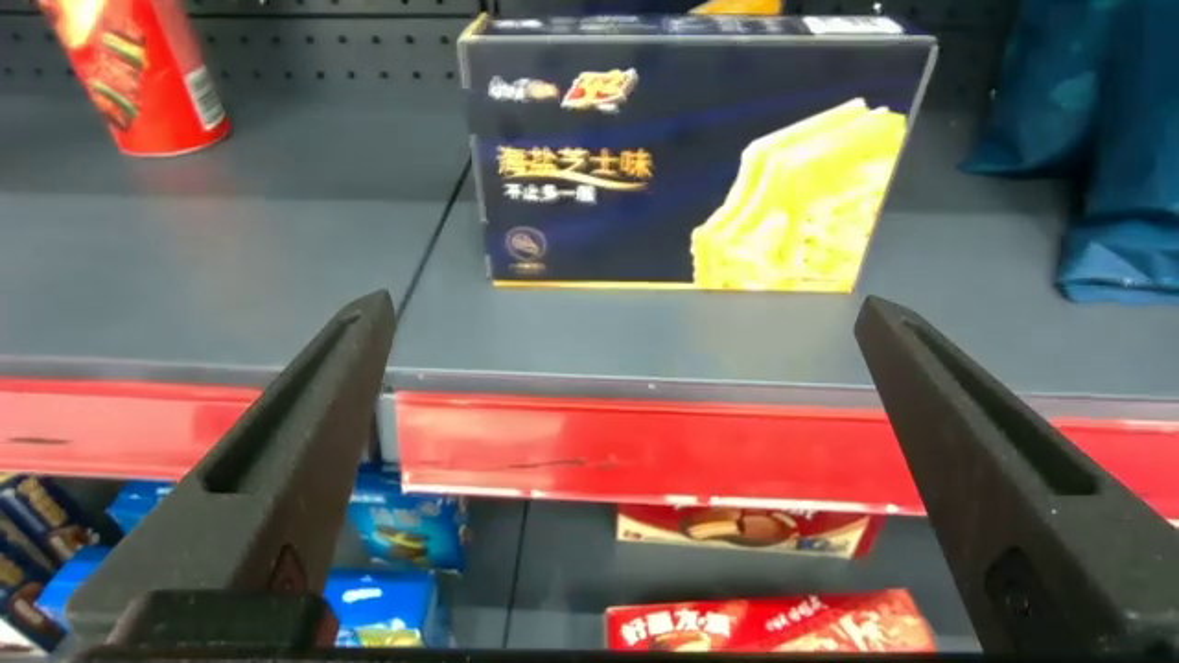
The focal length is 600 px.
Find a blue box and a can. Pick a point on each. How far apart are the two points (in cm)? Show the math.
Blue box: at (689, 137), depth: about 21.8 cm
Can: at (129, 39), depth: about 33.5 cm
Offset in the image plane: about 30.9 cm
Depth offset = 33.5 - 21.8 = 11.7 cm
Total distance = sqrt(offset in the image plane^2 + depth offset^2) = sqrt(30.9^2 + 11.7^2) = 33.0 cm
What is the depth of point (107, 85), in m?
0.348
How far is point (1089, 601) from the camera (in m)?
0.065
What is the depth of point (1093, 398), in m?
0.208
